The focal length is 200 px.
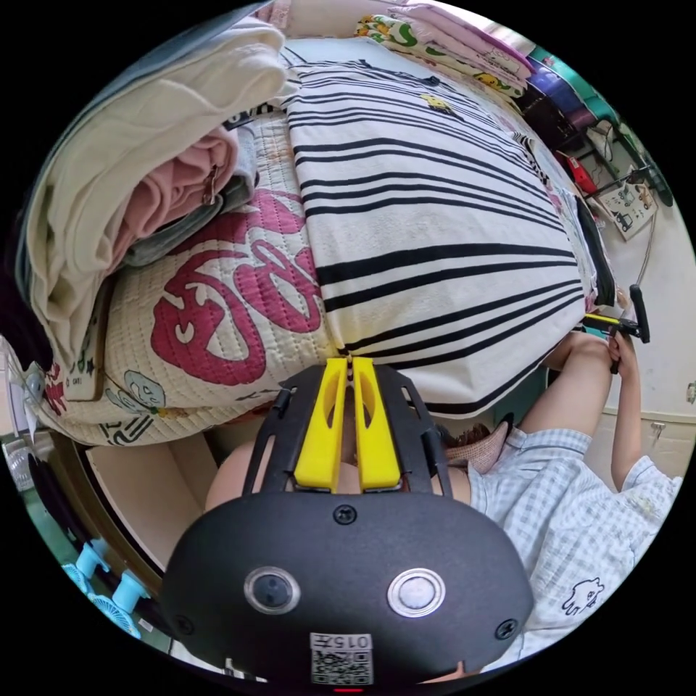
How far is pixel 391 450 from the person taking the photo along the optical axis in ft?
0.229

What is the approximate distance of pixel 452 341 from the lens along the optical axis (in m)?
0.191

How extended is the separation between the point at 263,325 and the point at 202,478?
0.637m

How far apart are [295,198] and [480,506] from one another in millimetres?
550

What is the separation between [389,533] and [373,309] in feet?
0.533

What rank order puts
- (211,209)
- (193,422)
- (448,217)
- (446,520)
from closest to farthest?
(446,520)
(211,209)
(448,217)
(193,422)

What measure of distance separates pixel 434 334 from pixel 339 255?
0.381 ft

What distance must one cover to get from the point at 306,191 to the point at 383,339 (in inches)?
6.73

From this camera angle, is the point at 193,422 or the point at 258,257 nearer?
the point at 258,257

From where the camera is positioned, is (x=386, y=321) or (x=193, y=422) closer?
(x=386, y=321)

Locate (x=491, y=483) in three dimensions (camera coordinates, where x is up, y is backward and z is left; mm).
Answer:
(-283, -325, -309)

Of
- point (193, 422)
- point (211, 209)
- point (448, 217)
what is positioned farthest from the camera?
point (193, 422)

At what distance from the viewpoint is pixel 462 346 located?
193 millimetres

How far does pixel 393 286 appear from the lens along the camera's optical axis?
0.179m

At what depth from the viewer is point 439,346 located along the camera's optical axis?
189 mm

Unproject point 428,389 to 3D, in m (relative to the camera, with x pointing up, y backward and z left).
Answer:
(-0.034, -0.189, -0.077)

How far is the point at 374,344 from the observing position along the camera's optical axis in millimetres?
184

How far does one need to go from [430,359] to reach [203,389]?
222mm

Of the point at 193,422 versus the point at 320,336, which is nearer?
the point at 320,336

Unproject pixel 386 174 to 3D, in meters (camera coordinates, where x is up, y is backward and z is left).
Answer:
(0.206, -0.176, -0.040)

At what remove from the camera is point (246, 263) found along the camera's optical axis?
0.510ft

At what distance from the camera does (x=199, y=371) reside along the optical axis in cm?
15.2

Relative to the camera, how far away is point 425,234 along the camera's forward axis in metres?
0.183
